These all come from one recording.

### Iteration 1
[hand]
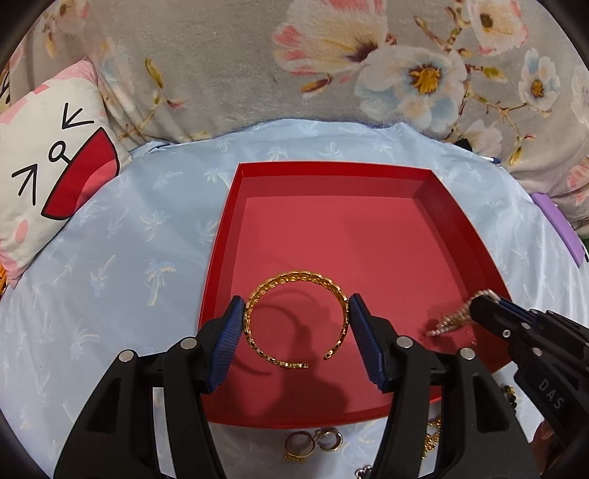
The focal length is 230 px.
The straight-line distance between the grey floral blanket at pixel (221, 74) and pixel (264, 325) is 0.38 m.
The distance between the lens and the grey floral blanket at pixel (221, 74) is 0.29 m.
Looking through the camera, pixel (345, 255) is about 0.21 m away.

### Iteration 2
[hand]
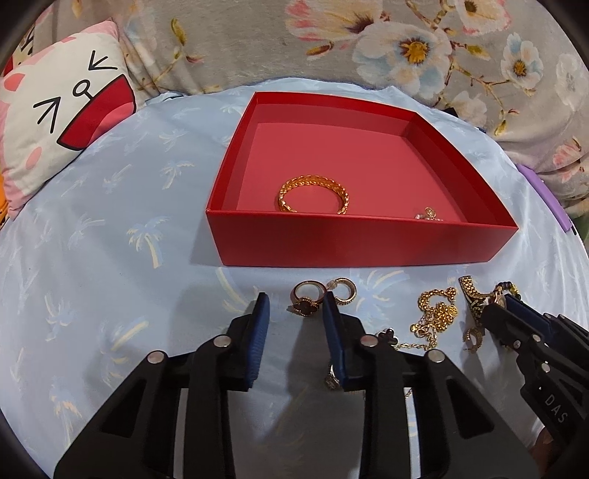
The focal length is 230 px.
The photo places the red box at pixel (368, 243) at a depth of 0.13 m.

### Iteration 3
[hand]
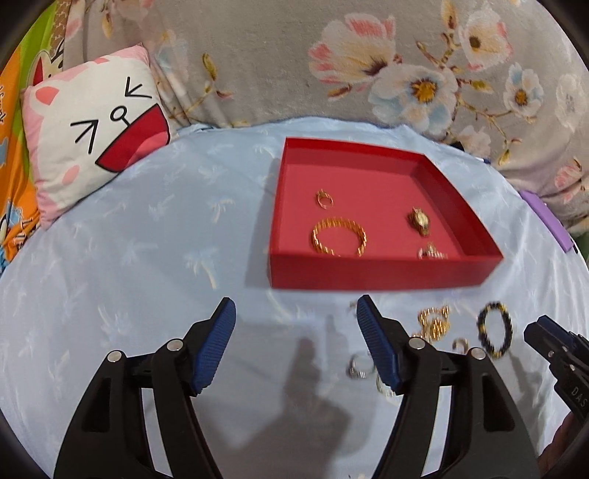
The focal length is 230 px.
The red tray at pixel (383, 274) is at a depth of 0.17 m.
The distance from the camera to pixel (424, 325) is 0.17 m.
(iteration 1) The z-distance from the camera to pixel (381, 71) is 0.28 m.

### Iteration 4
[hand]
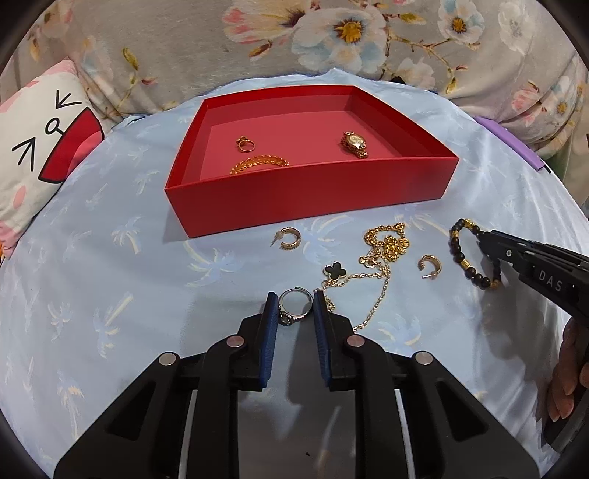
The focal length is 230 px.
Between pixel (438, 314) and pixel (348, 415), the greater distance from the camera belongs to pixel (438, 314).
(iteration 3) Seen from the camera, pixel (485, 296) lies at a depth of 0.19 m.
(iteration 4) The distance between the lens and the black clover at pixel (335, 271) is 0.14 m.
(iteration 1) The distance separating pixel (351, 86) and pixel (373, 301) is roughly 0.34 m.
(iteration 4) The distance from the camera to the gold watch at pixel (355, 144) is 0.23 m.
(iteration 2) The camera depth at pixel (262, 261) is 0.14 m.
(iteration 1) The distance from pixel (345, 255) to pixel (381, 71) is 0.32 m.
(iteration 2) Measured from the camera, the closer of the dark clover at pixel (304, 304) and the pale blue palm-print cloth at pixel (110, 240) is the dark clover.
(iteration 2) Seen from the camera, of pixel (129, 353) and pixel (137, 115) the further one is pixel (137, 115).
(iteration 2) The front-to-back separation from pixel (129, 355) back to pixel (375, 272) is 0.05 m.
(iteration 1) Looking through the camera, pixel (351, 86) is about 0.32 m away.
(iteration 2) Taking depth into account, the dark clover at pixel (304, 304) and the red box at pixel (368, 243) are 0.05 m apart.
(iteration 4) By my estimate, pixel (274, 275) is 0.14 m from the camera.
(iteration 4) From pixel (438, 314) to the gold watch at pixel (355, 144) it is 0.19 m.
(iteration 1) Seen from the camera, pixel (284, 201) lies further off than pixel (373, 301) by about 0.08 m.
